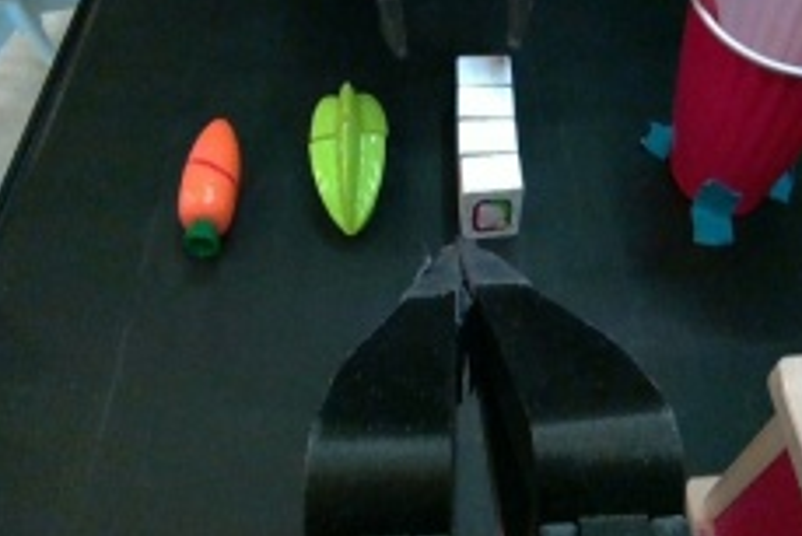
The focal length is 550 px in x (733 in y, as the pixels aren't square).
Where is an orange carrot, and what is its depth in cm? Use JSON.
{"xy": [211, 176], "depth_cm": 33.6}
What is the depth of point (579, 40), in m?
0.428
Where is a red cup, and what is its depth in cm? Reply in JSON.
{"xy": [800, 8], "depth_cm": 31.8}
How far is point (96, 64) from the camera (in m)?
0.433
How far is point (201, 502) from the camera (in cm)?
27.2
